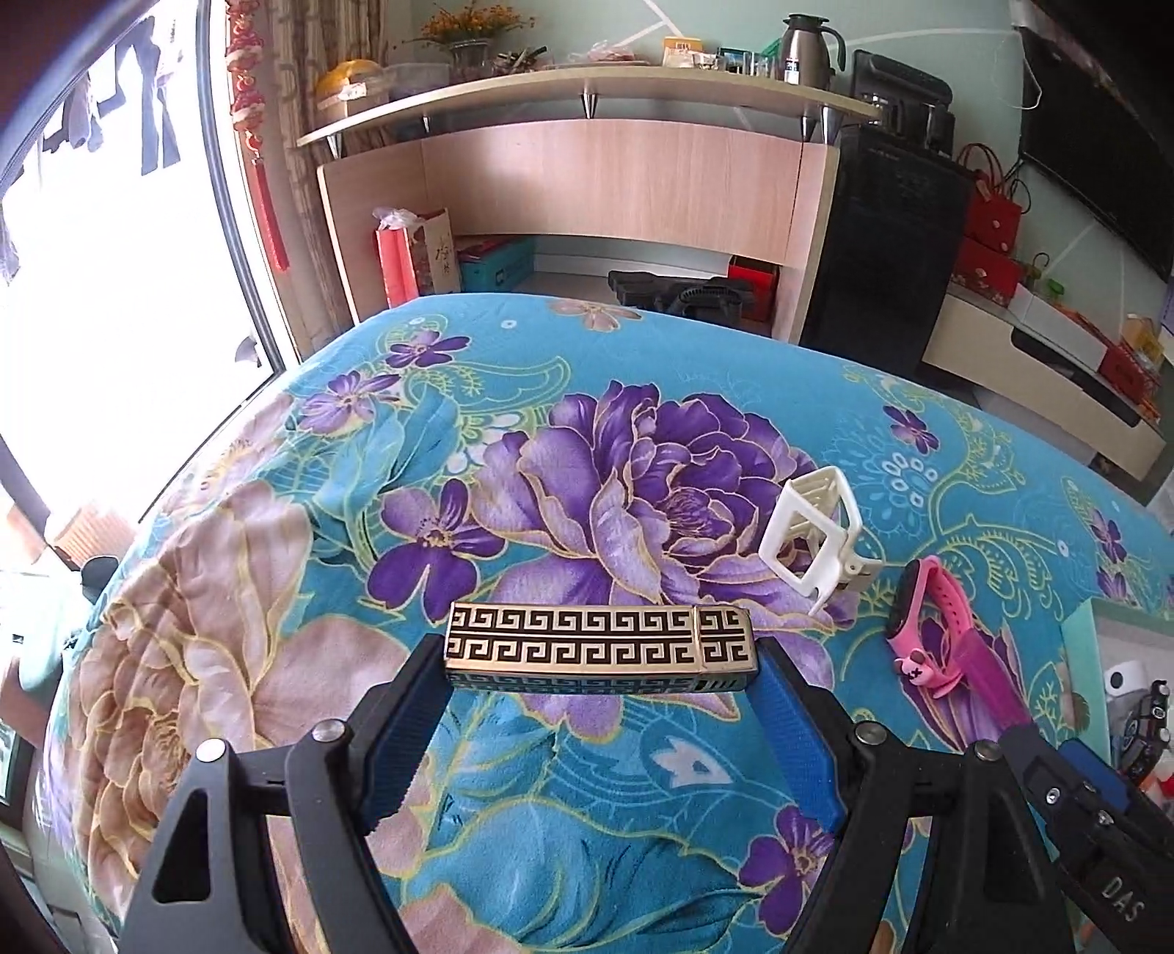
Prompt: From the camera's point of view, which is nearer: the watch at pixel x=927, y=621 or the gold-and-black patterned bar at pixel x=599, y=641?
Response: The gold-and-black patterned bar, I think.

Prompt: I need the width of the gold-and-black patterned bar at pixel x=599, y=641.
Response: Just about 2.3 cm.

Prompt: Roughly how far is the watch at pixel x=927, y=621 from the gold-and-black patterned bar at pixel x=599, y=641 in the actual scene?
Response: Best guess: 17.5 cm.

